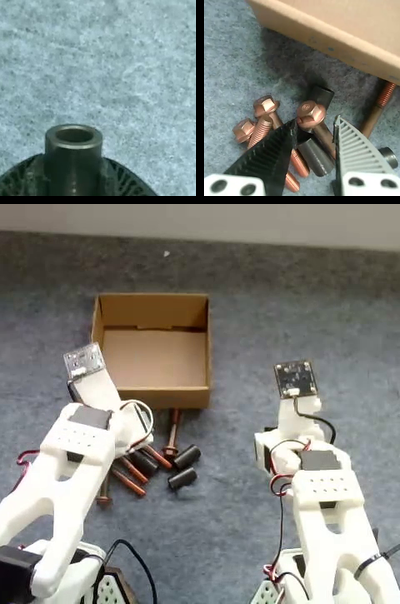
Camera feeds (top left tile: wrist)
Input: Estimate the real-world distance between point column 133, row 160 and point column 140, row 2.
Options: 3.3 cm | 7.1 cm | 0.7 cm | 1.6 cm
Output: 7.1 cm
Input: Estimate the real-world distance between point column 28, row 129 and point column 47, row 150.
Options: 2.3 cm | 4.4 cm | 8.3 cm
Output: 4.4 cm
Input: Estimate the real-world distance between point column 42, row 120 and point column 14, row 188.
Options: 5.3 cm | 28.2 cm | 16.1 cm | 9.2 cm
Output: 5.3 cm
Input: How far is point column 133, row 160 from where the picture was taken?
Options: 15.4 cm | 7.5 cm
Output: 15.4 cm
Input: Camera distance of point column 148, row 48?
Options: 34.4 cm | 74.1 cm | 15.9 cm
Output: 15.9 cm
